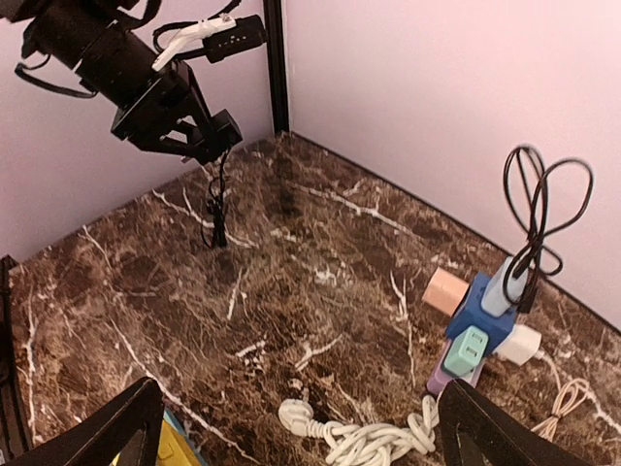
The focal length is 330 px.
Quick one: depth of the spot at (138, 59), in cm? 21.6 cm.
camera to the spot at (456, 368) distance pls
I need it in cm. 28.8 cm.
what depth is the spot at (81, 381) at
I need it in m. 0.334 m.
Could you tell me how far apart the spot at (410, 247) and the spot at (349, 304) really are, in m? 0.144 m.
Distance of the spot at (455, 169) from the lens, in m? 0.514 m.
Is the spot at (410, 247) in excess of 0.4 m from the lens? Yes.
